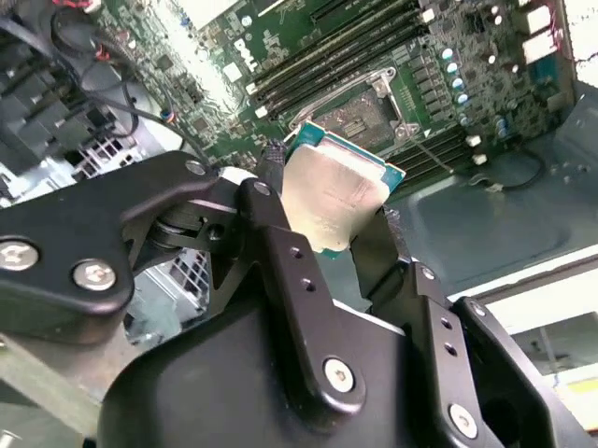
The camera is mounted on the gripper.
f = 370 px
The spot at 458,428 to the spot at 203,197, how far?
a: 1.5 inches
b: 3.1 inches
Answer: b
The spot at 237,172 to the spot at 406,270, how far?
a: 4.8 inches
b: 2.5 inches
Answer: b
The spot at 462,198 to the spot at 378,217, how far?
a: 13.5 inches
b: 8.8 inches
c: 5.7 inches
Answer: b
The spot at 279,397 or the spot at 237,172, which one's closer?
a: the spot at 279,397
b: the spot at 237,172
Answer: a
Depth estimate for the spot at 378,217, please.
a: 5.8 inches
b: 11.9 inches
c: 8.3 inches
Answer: a
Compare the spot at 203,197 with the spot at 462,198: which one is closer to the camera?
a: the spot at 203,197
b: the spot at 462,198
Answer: a
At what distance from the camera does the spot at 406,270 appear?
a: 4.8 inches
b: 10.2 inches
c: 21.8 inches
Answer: a
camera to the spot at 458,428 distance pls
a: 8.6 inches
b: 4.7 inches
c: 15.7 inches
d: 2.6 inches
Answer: d
